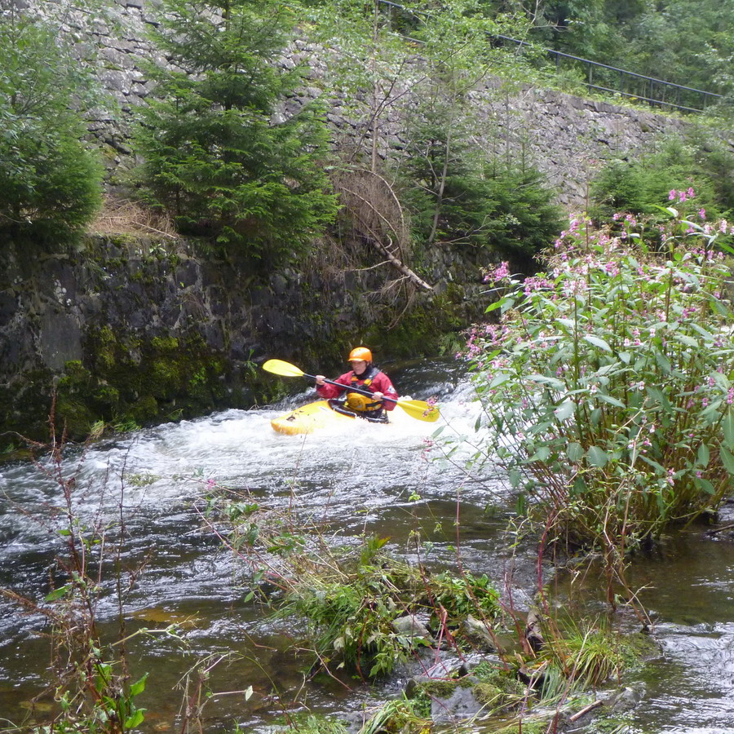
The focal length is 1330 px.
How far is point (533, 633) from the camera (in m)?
5.005
